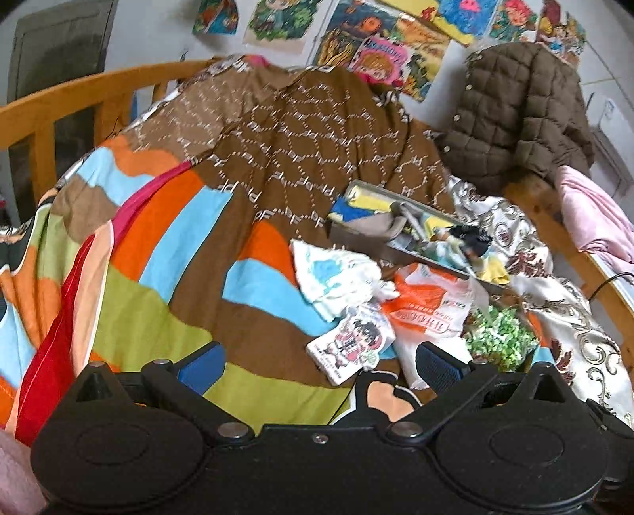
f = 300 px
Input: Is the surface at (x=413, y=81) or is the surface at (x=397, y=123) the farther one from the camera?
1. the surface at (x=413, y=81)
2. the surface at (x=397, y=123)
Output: 1. the surface at (x=413, y=81)
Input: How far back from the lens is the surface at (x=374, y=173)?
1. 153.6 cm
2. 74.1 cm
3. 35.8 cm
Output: 2. 74.1 cm
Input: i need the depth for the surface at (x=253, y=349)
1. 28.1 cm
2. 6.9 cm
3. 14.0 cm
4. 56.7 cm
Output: 1. 28.1 cm
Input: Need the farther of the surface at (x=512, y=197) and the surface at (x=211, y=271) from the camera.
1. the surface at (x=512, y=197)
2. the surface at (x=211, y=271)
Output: 1. the surface at (x=512, y=197)
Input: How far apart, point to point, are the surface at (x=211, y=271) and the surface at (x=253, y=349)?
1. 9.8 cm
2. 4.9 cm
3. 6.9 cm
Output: 1. 9.8 cm
